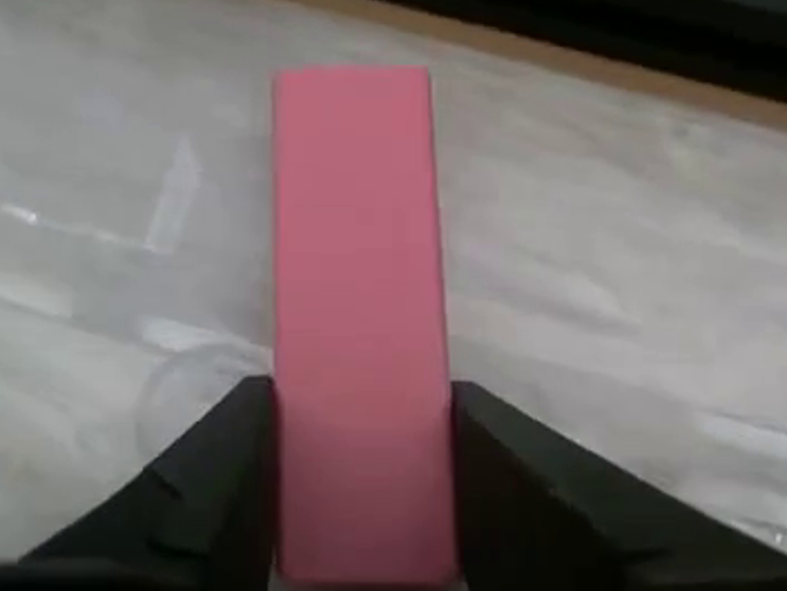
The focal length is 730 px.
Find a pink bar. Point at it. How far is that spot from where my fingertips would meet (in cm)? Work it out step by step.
Where the fingertips would meet: at (357, 413), depth: about 10.9 cm
Pink bar: at (351, 288), depth: about 10.1 cm
Forward = object depth - fingertip depth = 10.1 - 10.9 = -0.8 cm
Right of the fingertips: about -0.2 cm
Down from the fingertips: about -1.9 cm
Total distance = sqrt(forward^2 + right^2 + down^2) = sqrt((-0.8)^2 + (-0.2)^2 + (-1.9)^2) = 2.1 cm
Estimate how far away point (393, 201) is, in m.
0.104
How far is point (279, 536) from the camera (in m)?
0.094
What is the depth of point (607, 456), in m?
0.108
